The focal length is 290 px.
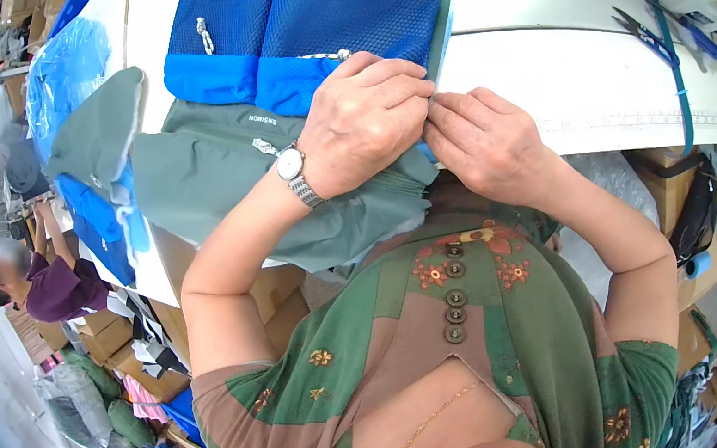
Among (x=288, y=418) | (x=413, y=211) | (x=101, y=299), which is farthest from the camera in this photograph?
(x=101, y=299)

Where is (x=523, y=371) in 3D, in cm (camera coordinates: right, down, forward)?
(11.2, 10.3, 15.2)

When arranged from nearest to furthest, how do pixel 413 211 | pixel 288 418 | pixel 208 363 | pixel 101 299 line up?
1. pixel 288 418
2. pixel 208 363
3. pixel 413 211
4. pixel 101 299

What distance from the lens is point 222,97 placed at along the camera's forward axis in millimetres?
241

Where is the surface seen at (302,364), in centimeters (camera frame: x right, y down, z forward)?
(-4.2, 10.8, 19.8)

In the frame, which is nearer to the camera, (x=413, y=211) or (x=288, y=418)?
(x=288, y=418)

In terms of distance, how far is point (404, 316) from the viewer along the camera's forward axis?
199 mm

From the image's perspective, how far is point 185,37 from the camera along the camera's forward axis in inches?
8.75

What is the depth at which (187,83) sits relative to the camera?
0.781 feet

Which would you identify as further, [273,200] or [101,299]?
[101,299]

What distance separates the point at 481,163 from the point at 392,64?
9.2 centimetres

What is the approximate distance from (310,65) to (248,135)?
0.345 ft

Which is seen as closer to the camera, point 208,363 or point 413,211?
point 208,363

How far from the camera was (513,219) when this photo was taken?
1.189 feet

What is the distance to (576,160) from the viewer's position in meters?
0.46

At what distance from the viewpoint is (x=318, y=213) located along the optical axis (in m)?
0.31

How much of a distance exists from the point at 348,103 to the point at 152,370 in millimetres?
1072

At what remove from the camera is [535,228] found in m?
0.36

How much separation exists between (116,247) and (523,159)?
634 millimetres

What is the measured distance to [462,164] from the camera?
0.19m

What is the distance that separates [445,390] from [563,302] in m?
0.11

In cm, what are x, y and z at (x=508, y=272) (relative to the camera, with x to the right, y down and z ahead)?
(11.6, 3.9, 19.9)

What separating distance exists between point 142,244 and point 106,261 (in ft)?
0.45
